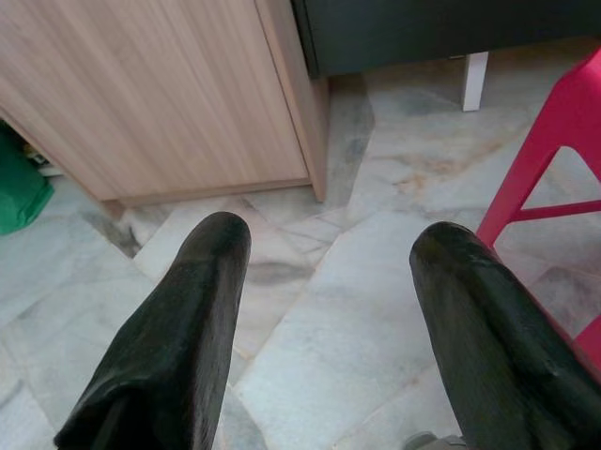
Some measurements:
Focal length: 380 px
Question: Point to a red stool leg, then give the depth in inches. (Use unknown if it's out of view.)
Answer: [535, 159], 17.2 inches

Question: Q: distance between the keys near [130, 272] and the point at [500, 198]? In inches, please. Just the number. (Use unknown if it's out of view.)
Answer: unknown

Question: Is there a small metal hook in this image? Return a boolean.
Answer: False

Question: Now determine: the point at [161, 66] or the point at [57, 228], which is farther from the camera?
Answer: point at [57, 228]

